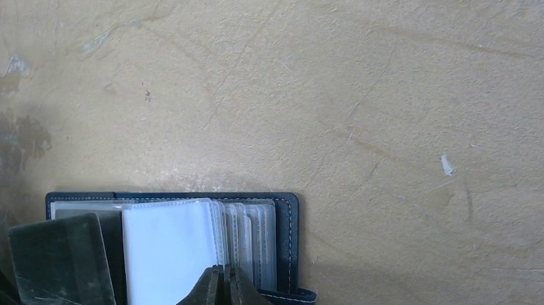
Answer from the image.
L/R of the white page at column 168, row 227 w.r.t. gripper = Left
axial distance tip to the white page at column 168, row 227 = 2.8 cm
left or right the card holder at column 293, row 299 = Right
